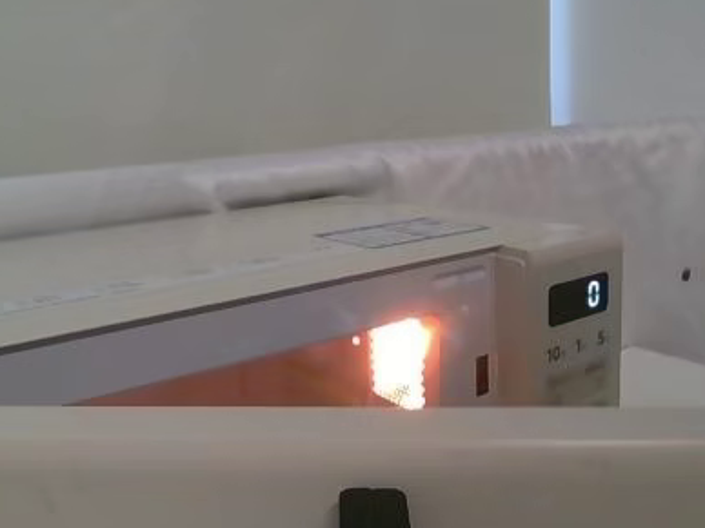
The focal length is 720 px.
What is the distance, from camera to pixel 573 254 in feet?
1.322

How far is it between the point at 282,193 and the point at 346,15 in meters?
0.273

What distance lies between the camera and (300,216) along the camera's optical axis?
0.527 meters

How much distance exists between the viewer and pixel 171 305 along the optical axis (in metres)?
0.284

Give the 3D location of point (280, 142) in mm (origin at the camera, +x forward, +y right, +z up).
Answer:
(757, -76, 128)

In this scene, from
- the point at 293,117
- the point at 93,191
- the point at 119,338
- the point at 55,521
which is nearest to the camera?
the point at 55,521

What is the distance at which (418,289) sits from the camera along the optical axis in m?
0.364

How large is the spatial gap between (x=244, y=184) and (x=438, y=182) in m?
0.217

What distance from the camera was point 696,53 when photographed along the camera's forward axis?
0.947 m

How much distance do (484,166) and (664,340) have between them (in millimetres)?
416

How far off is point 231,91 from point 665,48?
0.606m

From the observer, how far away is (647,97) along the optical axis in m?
0.991

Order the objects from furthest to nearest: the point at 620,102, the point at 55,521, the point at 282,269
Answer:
1. the point at 620,102
2. the point at 282,269
3. the point at 55,521

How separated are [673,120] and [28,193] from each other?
31.57 inches

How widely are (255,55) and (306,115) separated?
0.085 m

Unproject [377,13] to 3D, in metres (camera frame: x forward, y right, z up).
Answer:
(0.814, 0.027, 0.285)

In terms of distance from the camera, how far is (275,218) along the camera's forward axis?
1.752 ft

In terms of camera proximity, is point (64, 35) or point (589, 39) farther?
point (589, 39)

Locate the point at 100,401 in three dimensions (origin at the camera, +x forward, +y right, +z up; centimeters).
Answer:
(26.1, -9.2, -5.0)

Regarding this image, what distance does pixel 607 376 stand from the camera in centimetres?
43.5

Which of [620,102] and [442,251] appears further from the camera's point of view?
[620,102]

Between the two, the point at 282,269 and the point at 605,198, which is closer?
the point at 282,269

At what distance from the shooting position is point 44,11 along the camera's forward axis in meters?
0.603
